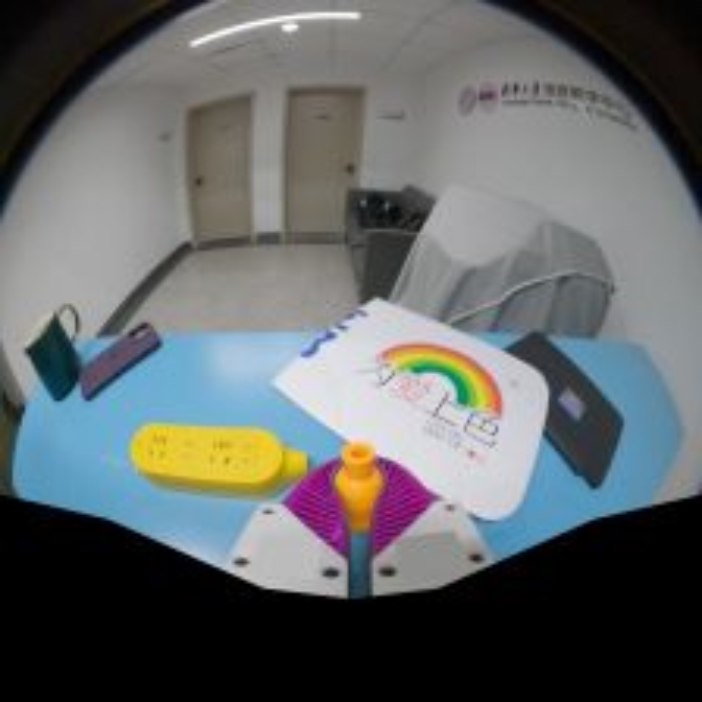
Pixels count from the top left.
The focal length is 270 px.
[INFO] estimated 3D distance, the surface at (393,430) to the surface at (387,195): 299 cm
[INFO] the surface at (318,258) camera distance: 267 cm
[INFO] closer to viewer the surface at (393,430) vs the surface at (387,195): the surface at (393,430)
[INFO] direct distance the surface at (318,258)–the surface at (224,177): 169 cm
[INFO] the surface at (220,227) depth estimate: 297 cm
